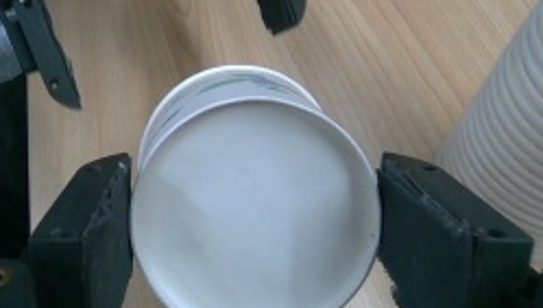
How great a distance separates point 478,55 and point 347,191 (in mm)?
227

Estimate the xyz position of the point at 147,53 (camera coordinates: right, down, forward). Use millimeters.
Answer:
(-74, -60, 276)

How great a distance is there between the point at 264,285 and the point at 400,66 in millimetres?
212

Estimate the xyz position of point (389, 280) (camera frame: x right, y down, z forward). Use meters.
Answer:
(0.050, 0.054, 0.210)

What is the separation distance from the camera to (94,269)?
7.1 cm

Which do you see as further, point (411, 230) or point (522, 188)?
point (522, 188)

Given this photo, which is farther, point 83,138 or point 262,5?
point 83,138

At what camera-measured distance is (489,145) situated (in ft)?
0.625

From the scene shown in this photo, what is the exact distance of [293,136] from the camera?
0.091 meters

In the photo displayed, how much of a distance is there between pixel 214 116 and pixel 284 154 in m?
0.015

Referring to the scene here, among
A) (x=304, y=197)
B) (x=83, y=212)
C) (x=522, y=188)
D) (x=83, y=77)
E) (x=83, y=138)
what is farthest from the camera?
(x=83, y=77)

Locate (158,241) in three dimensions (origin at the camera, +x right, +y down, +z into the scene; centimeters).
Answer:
(-2.2, 1.7, 9.1)

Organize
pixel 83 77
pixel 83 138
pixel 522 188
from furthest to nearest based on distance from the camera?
pixel 83 77, pixel 83 138, pixel 522 188

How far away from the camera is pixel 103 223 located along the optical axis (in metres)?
0.077

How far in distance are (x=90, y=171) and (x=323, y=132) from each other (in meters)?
0.046

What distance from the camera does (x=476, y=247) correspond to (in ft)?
0.246

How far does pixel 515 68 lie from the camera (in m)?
0.173

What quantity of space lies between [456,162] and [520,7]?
0.154m

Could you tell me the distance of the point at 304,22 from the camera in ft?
0.971

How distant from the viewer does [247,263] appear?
0.094 metres

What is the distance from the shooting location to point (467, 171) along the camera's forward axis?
20.6 cm

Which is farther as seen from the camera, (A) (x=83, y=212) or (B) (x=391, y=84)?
(B) (x=391, y=84)

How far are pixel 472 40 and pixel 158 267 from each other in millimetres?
261
